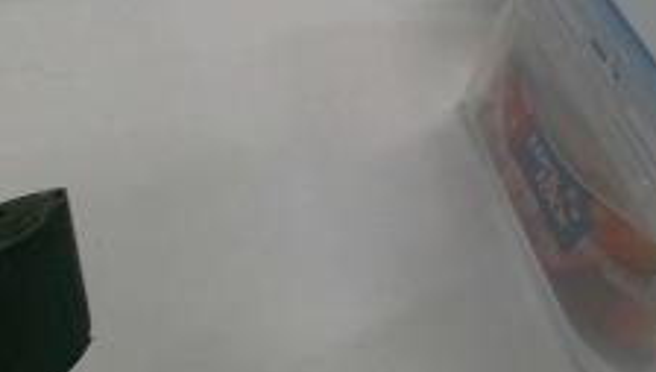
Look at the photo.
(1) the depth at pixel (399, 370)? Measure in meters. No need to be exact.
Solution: 0.15 m
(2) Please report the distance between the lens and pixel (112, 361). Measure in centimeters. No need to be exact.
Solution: 14 cm
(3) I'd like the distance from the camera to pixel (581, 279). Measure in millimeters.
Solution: 162 mm
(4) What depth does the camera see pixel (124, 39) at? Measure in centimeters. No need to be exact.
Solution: 20 cm
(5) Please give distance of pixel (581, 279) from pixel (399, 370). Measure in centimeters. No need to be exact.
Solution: 5 cm
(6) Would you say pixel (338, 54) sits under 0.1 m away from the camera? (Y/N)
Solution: N
